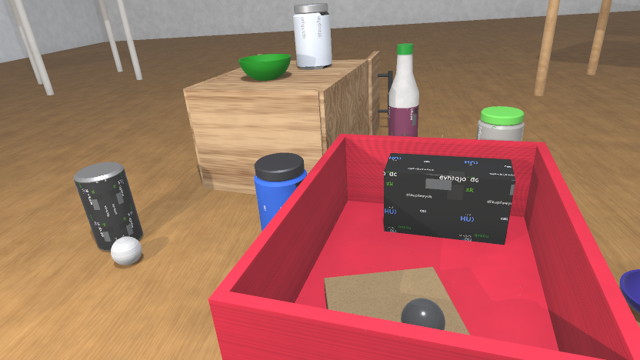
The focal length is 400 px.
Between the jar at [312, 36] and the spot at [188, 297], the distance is 20.4 in.
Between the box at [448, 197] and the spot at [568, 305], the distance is 7.9 in.
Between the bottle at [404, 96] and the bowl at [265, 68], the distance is 10.8 in.
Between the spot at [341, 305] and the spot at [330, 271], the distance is 3.9 in.
